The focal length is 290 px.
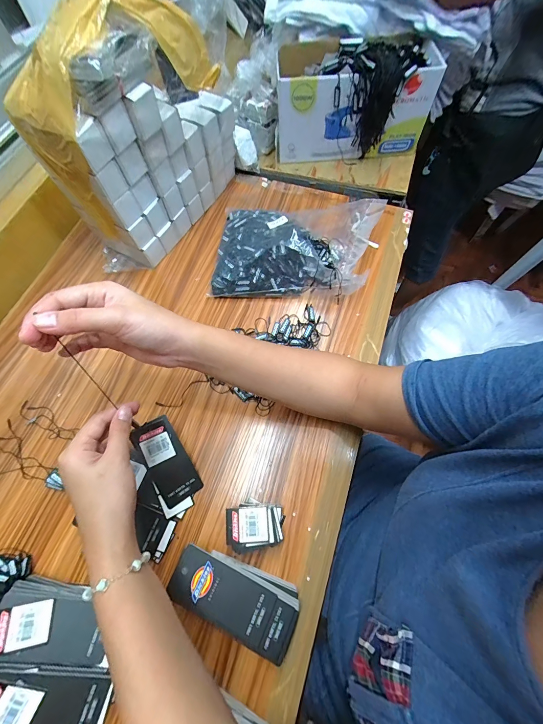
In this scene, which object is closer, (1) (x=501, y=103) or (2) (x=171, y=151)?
(2) (x=171, y=151)

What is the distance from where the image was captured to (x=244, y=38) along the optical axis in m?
0.780

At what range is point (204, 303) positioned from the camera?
1.598 feet

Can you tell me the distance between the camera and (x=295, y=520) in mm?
363

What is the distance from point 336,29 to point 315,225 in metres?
0.356

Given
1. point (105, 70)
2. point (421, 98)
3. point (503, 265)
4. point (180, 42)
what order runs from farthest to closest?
point (503, 265)
point (421, 98)
point (180, 42)
point (105, 70)

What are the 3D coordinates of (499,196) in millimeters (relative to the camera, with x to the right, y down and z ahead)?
(978, -711, 1237)

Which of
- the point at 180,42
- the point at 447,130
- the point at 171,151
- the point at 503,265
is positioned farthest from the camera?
the point at 503,265

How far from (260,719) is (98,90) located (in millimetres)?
675

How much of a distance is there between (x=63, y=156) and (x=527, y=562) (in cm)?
58.2

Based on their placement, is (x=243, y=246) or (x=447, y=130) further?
(x=447, y=130)

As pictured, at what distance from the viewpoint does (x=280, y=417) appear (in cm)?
41.2

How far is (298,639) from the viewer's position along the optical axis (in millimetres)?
318

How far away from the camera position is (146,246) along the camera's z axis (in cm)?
48.2

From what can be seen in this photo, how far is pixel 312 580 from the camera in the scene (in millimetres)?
341

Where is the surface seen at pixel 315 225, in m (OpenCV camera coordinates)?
(0.077, -0.240, 0.507)

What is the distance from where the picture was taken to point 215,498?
1.250 feet

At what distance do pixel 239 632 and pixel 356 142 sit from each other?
2.520ft

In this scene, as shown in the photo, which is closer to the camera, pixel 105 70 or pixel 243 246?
pixel 105 70

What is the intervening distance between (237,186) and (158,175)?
199 mm

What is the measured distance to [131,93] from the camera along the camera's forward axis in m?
0.337

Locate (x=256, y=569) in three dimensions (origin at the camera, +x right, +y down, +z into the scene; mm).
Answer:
(-17, 246, 342)

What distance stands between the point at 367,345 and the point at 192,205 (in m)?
0.397
